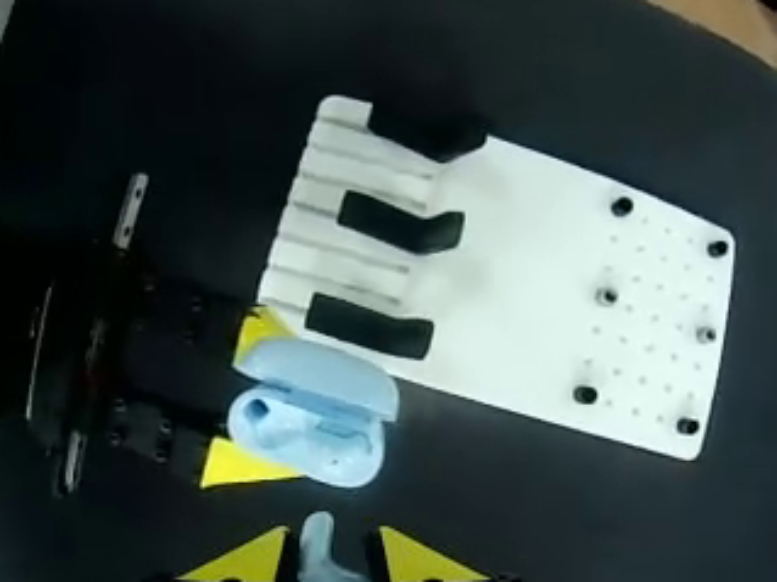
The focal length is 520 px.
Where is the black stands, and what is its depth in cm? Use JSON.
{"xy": [400, 222], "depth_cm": 27.1}
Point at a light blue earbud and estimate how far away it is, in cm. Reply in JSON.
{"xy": [322, 575], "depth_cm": 10.1}
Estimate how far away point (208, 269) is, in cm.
30.2
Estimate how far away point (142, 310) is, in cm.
17.7
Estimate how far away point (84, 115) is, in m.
0.311
